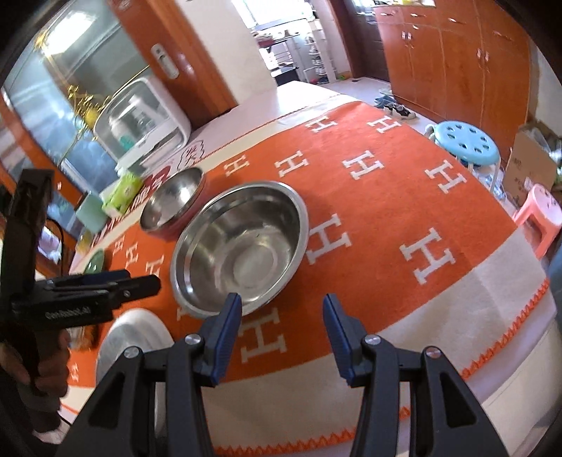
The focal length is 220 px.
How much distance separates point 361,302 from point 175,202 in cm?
28.5

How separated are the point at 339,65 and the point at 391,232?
335.1 cm

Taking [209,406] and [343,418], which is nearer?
[343,418]

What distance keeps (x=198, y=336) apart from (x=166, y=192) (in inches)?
11.45

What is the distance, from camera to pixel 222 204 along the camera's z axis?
240 millimetres

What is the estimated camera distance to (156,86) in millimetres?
421

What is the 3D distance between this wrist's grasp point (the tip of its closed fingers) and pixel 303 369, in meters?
0.074

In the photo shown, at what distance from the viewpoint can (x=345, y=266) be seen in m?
0.191

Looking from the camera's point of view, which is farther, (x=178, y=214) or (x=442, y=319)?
(x=178, y=214)

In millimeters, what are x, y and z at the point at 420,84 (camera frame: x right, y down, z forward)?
(1139, -1298, 1122)

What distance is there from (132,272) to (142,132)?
1.525 feet

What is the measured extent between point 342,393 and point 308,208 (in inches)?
7.58

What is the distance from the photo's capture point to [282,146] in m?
0.344

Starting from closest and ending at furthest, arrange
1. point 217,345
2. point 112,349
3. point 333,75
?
point 217,345
point 112,349
point 333,75

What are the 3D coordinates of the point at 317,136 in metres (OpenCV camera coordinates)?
(0.060, -0.175, 0.323)

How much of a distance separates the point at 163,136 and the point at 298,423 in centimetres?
69.8

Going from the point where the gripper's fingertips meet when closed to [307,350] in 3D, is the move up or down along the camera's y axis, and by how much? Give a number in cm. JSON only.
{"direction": "down", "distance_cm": 5.4}

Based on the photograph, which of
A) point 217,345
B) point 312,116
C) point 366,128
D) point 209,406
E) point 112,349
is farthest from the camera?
point 312,116

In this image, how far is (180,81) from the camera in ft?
1.674

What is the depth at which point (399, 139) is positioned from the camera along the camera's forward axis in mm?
254

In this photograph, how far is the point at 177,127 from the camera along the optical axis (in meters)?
0.521

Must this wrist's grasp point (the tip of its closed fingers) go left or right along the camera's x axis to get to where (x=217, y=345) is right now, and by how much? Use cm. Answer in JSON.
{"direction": "left", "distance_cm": 2.6}

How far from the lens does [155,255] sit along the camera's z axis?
31.6cm

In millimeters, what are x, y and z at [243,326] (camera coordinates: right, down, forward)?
(-37, 82, 194)

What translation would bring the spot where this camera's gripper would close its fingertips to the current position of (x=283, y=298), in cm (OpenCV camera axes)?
(0.1, 1.7, 6.7)

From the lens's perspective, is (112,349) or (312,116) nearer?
(112,349)

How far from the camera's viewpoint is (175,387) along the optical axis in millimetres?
50
